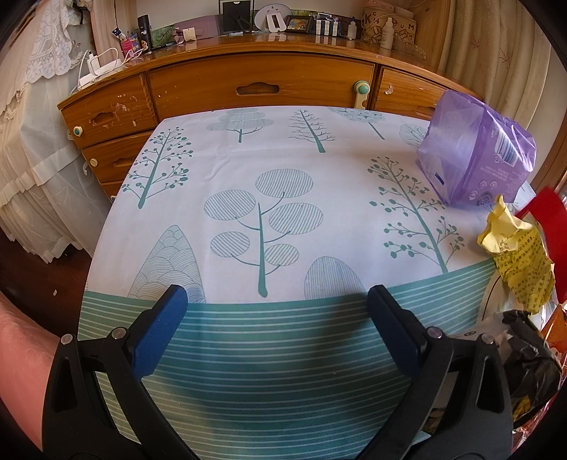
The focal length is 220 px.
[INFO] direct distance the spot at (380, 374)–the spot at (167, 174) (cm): 21.6
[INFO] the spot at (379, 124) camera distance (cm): 24.5
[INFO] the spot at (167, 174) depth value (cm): 17.6
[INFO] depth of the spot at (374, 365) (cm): 8.5
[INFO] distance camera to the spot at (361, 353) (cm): 9.0
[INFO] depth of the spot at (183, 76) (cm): 37.7
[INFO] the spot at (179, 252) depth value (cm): 12.7
